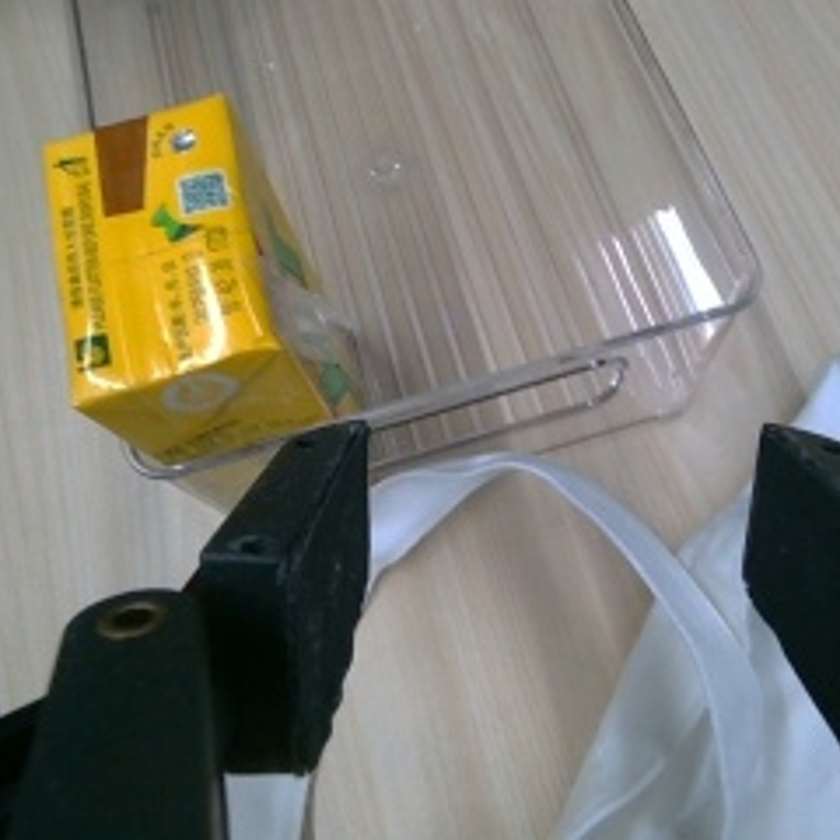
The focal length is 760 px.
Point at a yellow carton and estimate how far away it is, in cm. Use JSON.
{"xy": [211, 341], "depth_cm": 14.1}
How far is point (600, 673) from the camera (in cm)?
22.5
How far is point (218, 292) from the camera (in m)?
0.14
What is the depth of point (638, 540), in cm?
18.2
